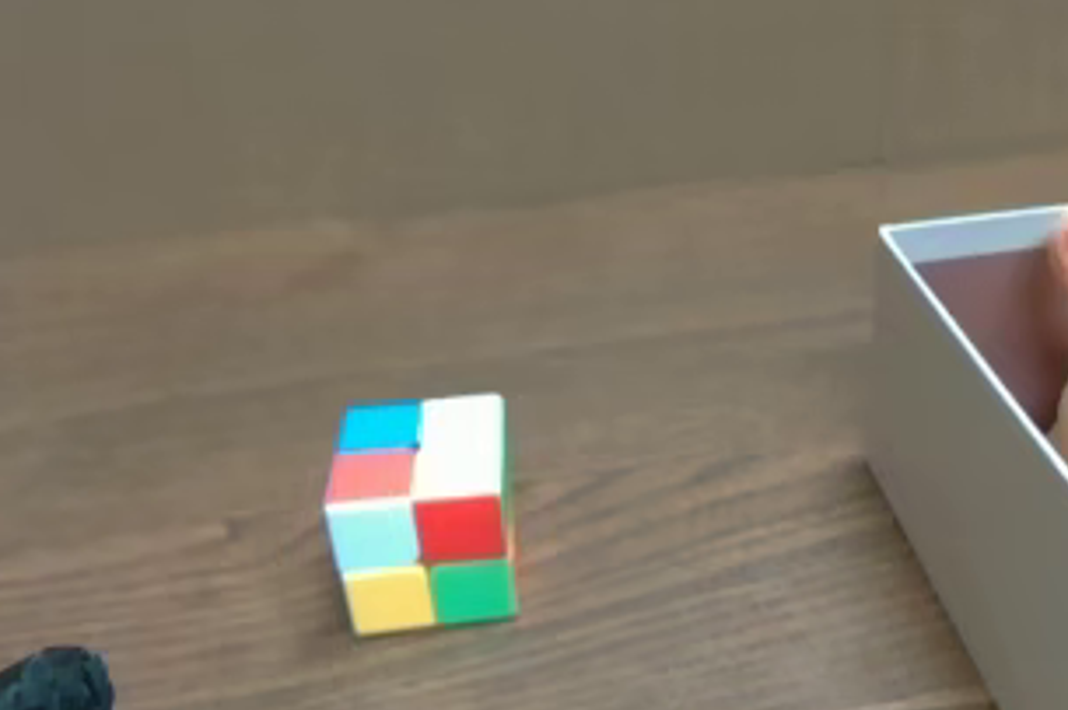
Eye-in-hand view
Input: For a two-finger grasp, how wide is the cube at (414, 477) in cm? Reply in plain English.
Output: Approximately 5.0 centimeters.
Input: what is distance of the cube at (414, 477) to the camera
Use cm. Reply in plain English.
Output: The camera is 32.2 centimeters from the cube at (414, 477).
